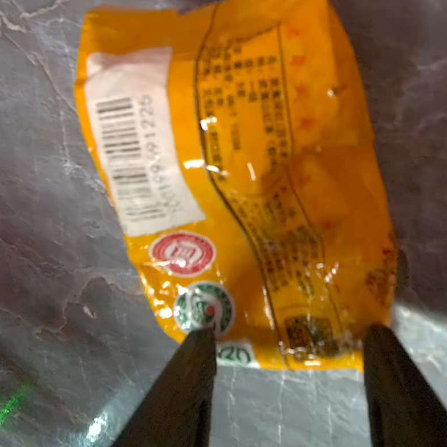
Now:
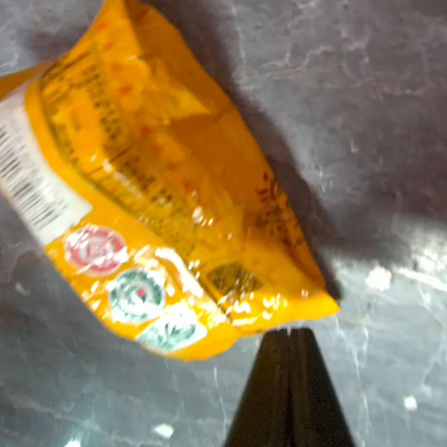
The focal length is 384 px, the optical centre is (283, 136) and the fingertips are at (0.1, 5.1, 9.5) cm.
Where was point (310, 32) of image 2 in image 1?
[428, 96]
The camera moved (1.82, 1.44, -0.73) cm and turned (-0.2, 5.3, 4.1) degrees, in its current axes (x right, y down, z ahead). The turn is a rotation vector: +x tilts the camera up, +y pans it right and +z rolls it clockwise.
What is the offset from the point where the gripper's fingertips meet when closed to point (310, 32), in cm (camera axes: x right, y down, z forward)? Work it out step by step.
Match in image 1: (428, 96)
Lens distortion: small
Without the rotation = (428, 96) rotated by (0.2, -5.3, -4.1) degrees = (386, 87)
Parallax in x = 386 - 310 = 76 px
Pixels from centre = 386 - 283 = 103 px
Depth = (focal length * move right - pixels from centre * move ahead) / parallax = (384 * 1.82 - 103 * (-0.73)) / 76 = (698.88 - (-75.19)) / 76 = 774.07 / 76 = 10.2 cm
Right of the camera: about 0.7 cm
Down from the camera: about -2.6 cm
From the fingertips = (right, down, depth) - fingertips = (0.7, -2.6, 10.2) - (0.1, 5.1, 9.5) = (0.6, -7.7, 0.7) cm
If I closed now, would that point be between the fingertips? no
